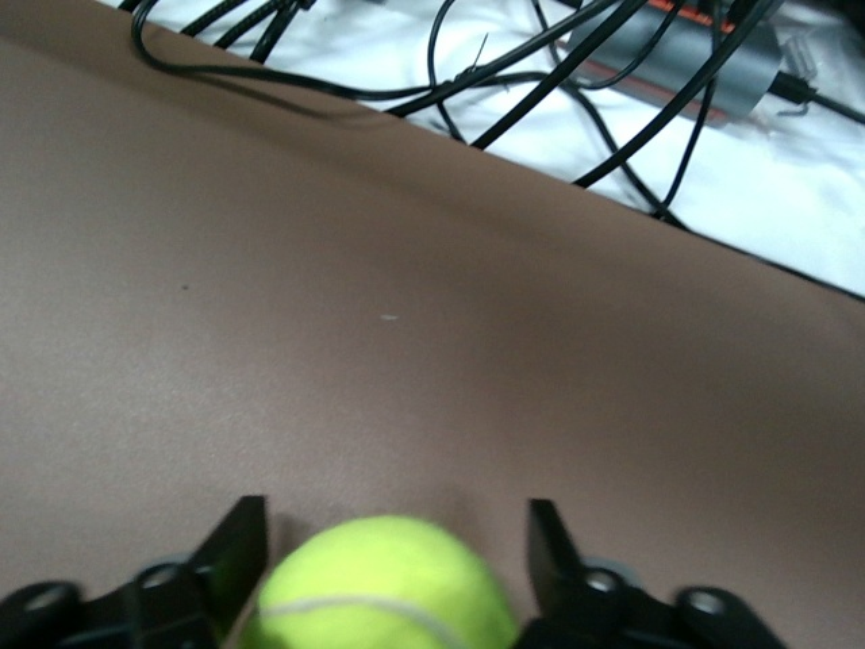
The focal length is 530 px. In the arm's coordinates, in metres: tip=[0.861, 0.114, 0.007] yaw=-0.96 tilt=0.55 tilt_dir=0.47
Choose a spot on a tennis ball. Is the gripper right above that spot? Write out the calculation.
Tennis ball: at (383, 582)
Where the gripper would land: (401, 517)
Offset right in the picture ≈ -0.005 m
Offset up in the picture ≈ -0.018 m
Picture right, in the arm's axes = (cos(yaw), sin(yaw)) = (cos(-0.96), sin(-0.96)) = (0.574, -0.819)
Picture up, in the arm's axes = (-sin(yaw), cos(yaw)) = (0.819, 0.574)
Move = offset right × picture right + offset up × picture up = -0.005 × (0.574, -0.819) + (-0.018) × (0.819, 0.574) = (-0.018, -0.006) m
Target = tip + move = (0.861, 0.114) + (-0.018, -0.006) = (0.843, 0.108) m
Distance to move = √((-0.018)² + (-0.006)²) = 0.019 m
Lined up (within 0.02 m)? 0.019 < 0.02, so yes
